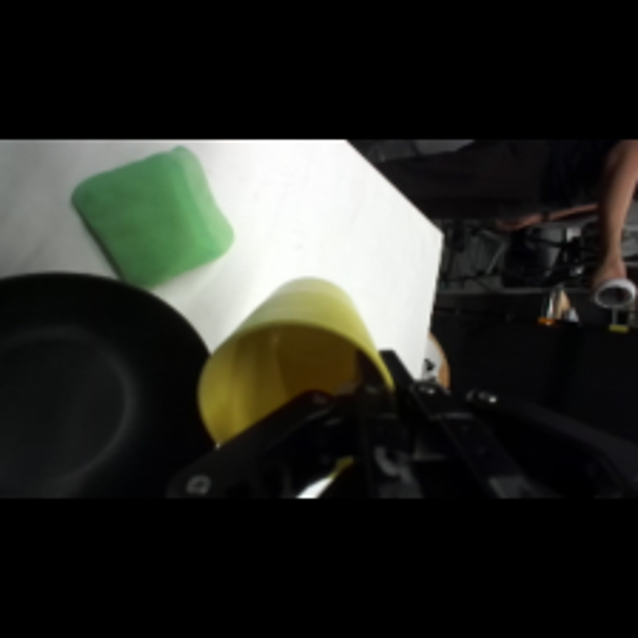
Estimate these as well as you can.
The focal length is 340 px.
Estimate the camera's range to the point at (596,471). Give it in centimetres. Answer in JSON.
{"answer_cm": 8.9}
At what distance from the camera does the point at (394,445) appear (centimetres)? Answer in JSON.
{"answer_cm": 8.4}
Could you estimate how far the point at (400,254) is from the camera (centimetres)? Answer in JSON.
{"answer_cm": 53.2}
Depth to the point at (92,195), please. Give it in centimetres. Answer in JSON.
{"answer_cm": 21.9}
